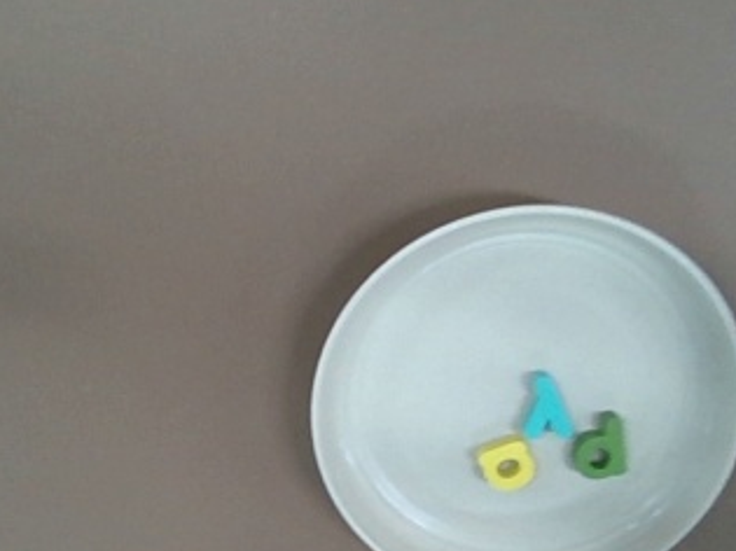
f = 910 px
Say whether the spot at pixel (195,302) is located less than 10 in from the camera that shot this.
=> no
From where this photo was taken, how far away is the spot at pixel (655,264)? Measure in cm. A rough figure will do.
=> It's 40 cm away.
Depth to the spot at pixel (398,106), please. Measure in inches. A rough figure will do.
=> Around 16 in.
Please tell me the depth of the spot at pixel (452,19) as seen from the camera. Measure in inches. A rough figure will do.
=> Maybe 15 in.
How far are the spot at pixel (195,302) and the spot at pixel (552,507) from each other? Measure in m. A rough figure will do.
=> My estimate is 0.20 m.
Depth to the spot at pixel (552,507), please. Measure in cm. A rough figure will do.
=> Estimated at 44 cm.
